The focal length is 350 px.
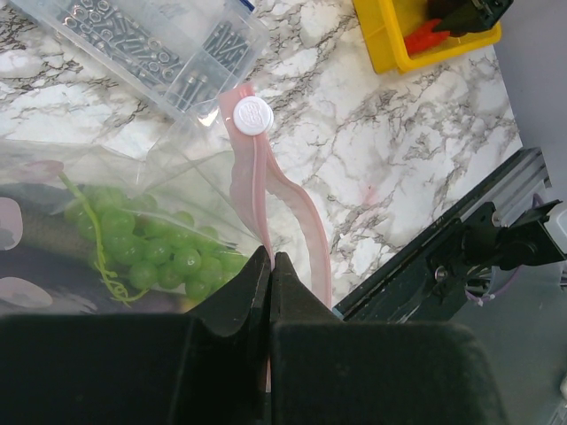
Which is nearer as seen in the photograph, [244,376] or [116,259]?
[244,376]

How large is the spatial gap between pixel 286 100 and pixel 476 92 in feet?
1.313

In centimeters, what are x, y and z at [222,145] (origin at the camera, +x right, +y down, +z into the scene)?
(-6.9, -7.8, 38.0)

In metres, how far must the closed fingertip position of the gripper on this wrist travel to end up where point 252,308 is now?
0.065

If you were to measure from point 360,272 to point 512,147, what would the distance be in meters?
0.451

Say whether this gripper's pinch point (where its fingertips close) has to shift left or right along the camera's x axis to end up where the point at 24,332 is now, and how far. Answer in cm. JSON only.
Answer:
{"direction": "left", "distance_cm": 1.9}

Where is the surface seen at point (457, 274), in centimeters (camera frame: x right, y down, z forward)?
(27.8, 9.4, 55.8)

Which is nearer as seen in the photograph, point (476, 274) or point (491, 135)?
point (476, 274)

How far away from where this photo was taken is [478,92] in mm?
616

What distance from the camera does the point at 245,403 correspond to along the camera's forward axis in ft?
0.224

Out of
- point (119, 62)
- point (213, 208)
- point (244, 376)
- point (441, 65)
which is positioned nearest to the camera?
point (244, 376)

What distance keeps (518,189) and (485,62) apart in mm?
250

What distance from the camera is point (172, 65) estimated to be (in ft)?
1.111

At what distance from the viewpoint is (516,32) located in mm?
632

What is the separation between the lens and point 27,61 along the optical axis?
287 millimetres

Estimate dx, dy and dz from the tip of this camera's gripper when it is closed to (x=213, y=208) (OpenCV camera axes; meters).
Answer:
(-0.072, -0.028, 0.229)

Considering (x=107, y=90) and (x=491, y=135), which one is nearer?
(x=107, y=90)

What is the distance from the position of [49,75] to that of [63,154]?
0.067 metres

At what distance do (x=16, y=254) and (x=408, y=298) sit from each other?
472 mm

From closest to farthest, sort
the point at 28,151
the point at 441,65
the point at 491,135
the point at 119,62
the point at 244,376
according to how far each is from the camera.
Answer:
the point at 244,376 < the point at 28,151 < the point at 119,62 < the point at 441,65 < the point at 491,135

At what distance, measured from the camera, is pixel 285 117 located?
1.350 ft

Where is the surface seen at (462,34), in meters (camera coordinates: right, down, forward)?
(0.248, -0.256, 0.480)

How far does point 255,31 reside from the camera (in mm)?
351

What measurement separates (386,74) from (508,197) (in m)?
0.363

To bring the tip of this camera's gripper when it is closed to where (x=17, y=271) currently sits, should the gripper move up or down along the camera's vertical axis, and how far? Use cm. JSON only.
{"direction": "down", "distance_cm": 2.6}

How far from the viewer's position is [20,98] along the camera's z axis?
284 millimetres

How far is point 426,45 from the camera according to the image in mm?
491
